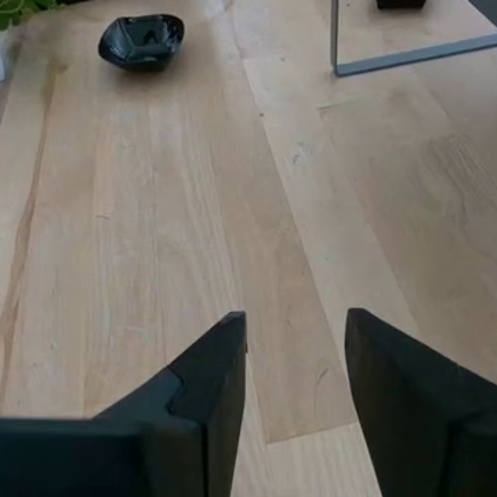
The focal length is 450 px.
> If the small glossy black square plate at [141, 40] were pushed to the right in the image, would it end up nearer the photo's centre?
Yes.
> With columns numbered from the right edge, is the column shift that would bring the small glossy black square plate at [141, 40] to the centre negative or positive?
Negative.
